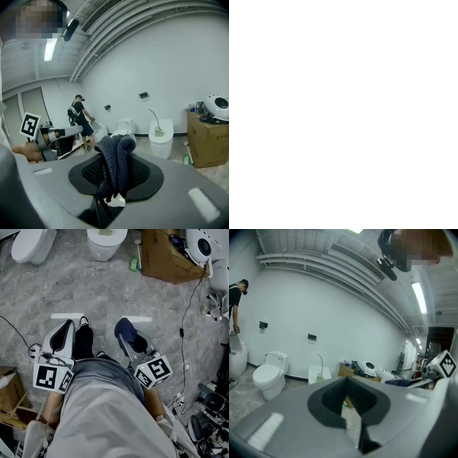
Prompt: What's the camera depth reading for the spot at pixel (135,122), in meters? Number only.
Response: 1.75

Prompt: how far is it the toilet brush located at (159,132) to the spot at pixel (129,112)
(Unit: meters) Number only.
Response: 1.03

Prompt: Compute the norm of the vector from the spot at pixel (135,122) to the spot at pixel (110,109). (Unit: meters) Number only.
Response: 0.88

Prompt: what is distance between the spot at pixel (89,144) and the spot at pixel (78,152)
(Unit: meters) Number only.
Response: 0.49

